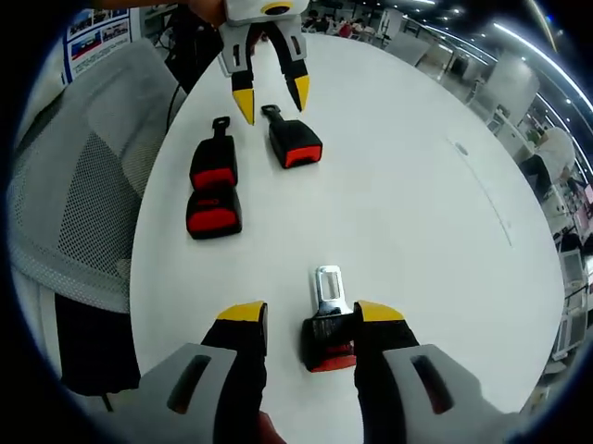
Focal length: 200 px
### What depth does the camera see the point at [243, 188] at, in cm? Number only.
21.2

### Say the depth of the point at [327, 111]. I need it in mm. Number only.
327

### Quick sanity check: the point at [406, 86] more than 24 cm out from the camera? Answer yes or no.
Yes

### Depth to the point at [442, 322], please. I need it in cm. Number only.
15.7

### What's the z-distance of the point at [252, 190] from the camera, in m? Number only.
0.212

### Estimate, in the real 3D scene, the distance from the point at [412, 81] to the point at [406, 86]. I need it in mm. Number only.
136

